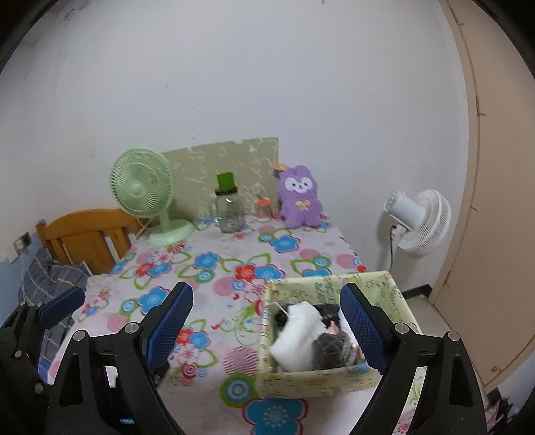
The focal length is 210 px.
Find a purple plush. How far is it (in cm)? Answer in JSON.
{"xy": [299, 197], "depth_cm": 64.0}
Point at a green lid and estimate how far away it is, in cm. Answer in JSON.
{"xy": [225, 181], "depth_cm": 60.1}
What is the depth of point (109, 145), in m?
0.61
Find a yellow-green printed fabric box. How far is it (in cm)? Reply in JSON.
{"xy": [334, 378], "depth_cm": 16.1}
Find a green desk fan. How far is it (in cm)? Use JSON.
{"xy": [142, 191], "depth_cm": 49.1}
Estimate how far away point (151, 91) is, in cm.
54.7
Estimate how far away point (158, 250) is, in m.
0.59
